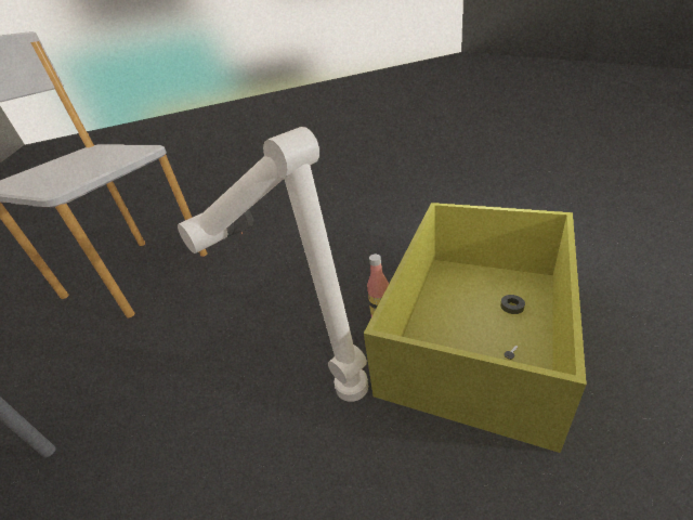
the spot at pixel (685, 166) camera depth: 1.63 m
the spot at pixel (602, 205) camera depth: 1.46 m
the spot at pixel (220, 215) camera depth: 0.66 m
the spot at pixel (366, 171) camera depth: 2.08 m
